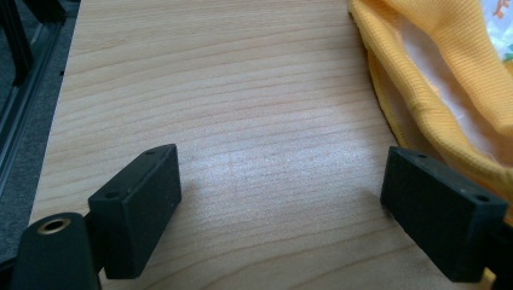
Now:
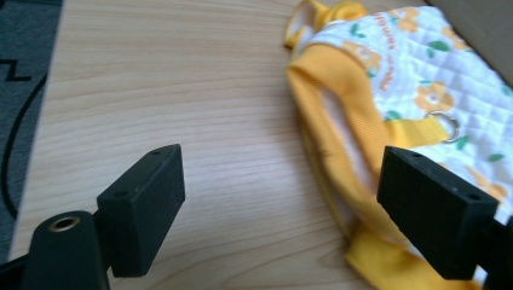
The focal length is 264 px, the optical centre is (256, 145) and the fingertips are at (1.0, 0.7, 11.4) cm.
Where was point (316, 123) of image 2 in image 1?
[401, 68]
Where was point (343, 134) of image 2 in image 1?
[439, 85]
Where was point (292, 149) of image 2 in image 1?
[363, 112]
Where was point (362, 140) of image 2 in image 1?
[472, 89]
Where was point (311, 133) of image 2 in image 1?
[394, 83]
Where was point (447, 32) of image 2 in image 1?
out of view
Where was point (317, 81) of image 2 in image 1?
[396, 11]
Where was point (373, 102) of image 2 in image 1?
[484, 33]
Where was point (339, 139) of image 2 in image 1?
[436, 90]
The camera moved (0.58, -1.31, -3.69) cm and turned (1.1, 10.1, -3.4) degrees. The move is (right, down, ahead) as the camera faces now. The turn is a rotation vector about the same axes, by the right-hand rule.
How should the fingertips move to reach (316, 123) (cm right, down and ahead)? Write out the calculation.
Same point in image 1: (401, 68)
Lens distortion: small
With the camera's turn undone = (401, 68) rotated by (-1.1, -10.1, 3.4) degrees = (348, 86)
Parallax in y = 86 − 123 = -37 px
Pixels from centre = 86 − 145 = -59 px
Depth = (focal length × move down − pixels from centre × move ahead) / parallax = (264 × (-1.31) − (-59) × (-3.69)) / (-37) = (-345.84 − 217.71) / (-37) = -563.55 / (-37) = 15.2 cm
Right of the camera = (x − centre x) × depth / focal length = (316 − 256) × 15.2 / 264 = 3.5 cm
Down from the camera = (y − centre y) × depth / focal length = (123 − 145) × 15.2 / 264 = -1.3 cm
From the fingertips = (right, down, depth) − fingertips = (3.5, -1.3, 15.2) − (1.0, 0.7, 11.4) = (2.5, -2.0, 3.8) cm
Between the fingers? no
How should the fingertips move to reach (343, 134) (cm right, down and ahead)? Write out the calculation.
Same point in image 1: (439, 85)
Lens distortion: small
With the camera's turn undone = (439, 85) rotated by (-1.1, -10.1, 3.4) degrees = (379, 104)
Parallax in x = 379 − 343 = 36 px
Pixels from centre = 379 − 256 = 123 px
Depth = (focal length × move right − pixels from centre × move ahead) / parallax = (264 × 0.58 − 123 × (-3.69)) / 36 = (153.12 − (-453.87)) / 36 = 606.99 / 36 = 16.9 cm
Right of the camera = (x − centre x) × depth / focal length = (343 − 256) × 16.9 / 264 = 5.6 cm
Down from the camera = (y − centre y) × depth / focal length = (134 − 145) × 16.9 / 264 = -0.7 cm
From the fingertips = (right, down, depth) − fingertips = (5.6, -0.7, 16.9) − (1.0, 0.7, 11.4) = (4.6, -1.4, 5.5) cm
Between the fingers? no
